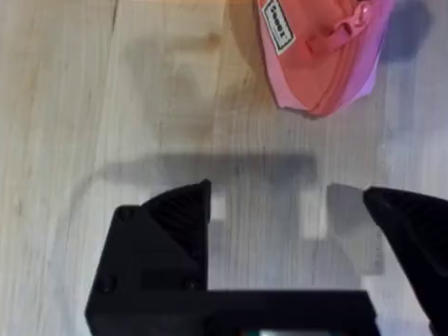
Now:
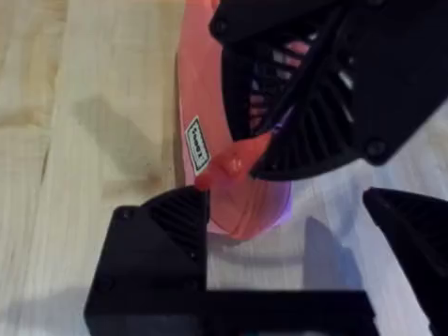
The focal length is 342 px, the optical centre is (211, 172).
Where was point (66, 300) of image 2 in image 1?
[131, 138]
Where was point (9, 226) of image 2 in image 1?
[86, 70]
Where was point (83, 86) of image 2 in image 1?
out of view
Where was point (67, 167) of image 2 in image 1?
[134, 19]
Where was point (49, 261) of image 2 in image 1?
[118, 104]
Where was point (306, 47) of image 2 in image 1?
out of view
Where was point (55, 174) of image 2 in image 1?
[124, 25]
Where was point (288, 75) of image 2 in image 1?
out of view
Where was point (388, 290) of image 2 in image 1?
[428, 173]
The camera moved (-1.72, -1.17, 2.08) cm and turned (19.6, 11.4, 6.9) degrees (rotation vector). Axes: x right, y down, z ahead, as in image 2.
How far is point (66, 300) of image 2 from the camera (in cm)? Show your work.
In image 1: (131, 138)
Lens distortion: small
Without the rotation = (131, 138) rotated by (-19.6, -11.4, -6.9) degrees = (54, 274)
Shift in y = 274 - 300 = -26 px
Pixels from centre = 274 - 172 = 102 px
Depth = (focal length × move down - pixels from centre × move ahead) / shift = (342 × (-1.17) - 102 × 2.08) / (-26) = (-400.14 - 212.16) / (-26) = -612.3 / (-26) = 23.5 cm
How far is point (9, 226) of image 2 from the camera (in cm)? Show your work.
In image 1: (86, 70)
Lens distortion: small
Without the rotation = (86, 70) rotated by (-19.6, -11.4, -6.9) degrees = (2, 207)
Shift in y = 207 - 226 = -19 px
Pixels from centre = 207 - 172 = 35 px
Depth = (focal length × move down - pixels from centre × move ahead) / shift = (342 × (-1.17) - 35 × 2.08) / (-19) = (-400.14 - 72.8) / (-19) = -472.94 / (-19) = 24.9 cm
